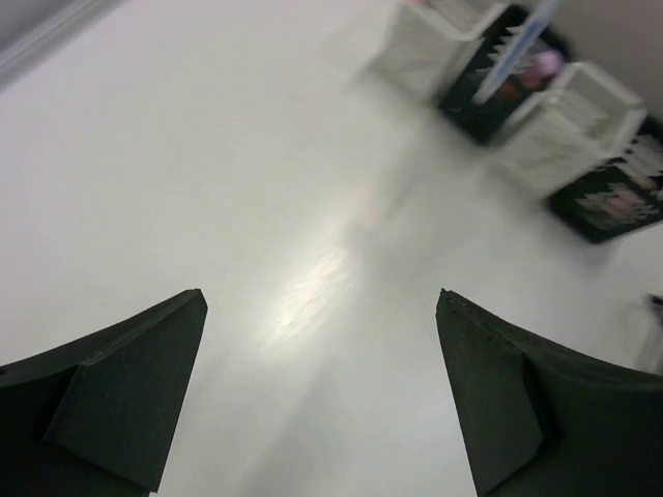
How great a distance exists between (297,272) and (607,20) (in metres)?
0.540

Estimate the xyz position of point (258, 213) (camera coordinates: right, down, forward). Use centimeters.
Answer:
(-7.7, -3.5, 40.8)

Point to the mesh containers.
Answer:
(565, 129)

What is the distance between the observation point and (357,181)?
0.437 m

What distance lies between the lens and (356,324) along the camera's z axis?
39.5cm

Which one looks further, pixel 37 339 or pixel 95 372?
pixel 37 339

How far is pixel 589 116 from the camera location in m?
0.435

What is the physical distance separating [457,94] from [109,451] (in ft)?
1.491

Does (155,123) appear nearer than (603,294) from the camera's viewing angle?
Yes

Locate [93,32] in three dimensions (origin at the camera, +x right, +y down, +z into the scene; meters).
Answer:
(-0.260, -0.233, 0.432)

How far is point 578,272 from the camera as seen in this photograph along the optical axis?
455mm

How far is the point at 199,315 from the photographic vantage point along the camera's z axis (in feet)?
0.486

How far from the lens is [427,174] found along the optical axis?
17.93 inches

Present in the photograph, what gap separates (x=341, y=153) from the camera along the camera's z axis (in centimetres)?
44.3

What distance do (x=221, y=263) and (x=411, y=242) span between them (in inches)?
7.69

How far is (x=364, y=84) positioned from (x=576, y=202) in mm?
271

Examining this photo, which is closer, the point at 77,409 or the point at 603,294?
the point at 77,409

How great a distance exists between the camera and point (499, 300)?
42.8cm
